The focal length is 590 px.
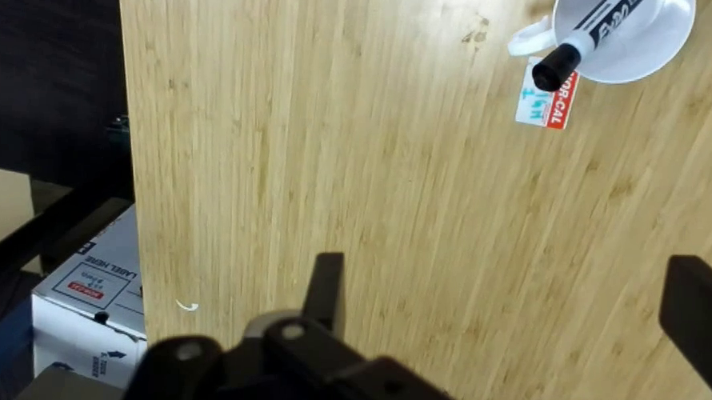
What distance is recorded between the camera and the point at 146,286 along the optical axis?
0.65 meters

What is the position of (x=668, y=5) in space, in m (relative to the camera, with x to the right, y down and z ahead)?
(0.169, -0.105, 0.307)

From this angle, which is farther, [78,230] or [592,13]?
[78,230]

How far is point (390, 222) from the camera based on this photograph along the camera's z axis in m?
0.52

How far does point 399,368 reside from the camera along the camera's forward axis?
9.7 centimetres

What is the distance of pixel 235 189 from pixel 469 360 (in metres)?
0.28

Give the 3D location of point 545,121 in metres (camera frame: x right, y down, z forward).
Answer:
(0.142, -0.059, 0.432)

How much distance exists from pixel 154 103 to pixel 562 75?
1.195ft

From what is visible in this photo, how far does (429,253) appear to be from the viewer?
52.1cm

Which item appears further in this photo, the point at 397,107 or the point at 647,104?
the point at 397,107

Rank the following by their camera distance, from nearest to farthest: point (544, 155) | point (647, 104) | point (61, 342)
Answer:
point (647, 104), point (544, 155), point (61, 342)

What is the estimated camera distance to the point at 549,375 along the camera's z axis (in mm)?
551

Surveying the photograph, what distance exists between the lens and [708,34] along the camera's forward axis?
0.37 m

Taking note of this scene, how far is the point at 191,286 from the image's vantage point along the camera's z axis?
632 mm

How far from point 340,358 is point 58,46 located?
4.853 ft

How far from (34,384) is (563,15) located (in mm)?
877

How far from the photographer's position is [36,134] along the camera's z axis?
5.015ft
